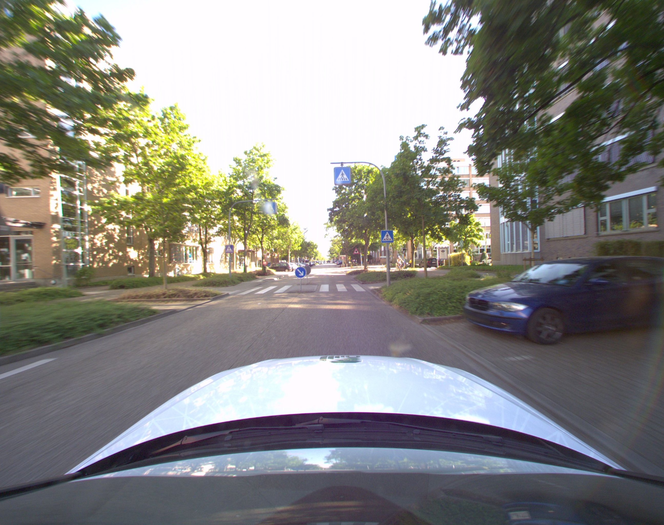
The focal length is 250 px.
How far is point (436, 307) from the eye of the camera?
6635 millimetres

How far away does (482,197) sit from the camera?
37.4ft

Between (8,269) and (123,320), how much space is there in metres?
20.3

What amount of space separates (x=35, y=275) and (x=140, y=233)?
26.9ft

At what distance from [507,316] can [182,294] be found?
496 inches

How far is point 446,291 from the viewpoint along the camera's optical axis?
6.73 m

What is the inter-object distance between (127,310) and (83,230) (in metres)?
16.7

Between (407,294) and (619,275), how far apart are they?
447 cm

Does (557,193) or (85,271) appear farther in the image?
(85,271)

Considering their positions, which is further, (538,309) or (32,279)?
(32,279)

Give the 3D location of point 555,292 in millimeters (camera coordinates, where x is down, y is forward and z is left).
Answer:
(531, 4314, -3801)

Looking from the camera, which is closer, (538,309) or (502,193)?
(538,309)

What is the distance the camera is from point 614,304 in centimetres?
432

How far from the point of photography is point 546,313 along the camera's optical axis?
4.23 metres

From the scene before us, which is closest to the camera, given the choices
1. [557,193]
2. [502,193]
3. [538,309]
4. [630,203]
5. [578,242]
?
[538,309]

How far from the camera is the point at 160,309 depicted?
817 centimetres

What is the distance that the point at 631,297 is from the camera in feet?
14.4

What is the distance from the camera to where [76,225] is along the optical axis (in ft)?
56.9

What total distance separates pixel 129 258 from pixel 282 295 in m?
18.5

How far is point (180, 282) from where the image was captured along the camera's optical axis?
67.3 feet

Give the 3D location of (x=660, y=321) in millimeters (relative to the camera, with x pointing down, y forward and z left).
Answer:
(1083, 4551, -5938)

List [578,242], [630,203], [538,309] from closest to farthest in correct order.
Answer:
[538,309], [630,203], [578,242]

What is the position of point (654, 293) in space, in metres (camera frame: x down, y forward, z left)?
(0.57, 4.44, -5.69)
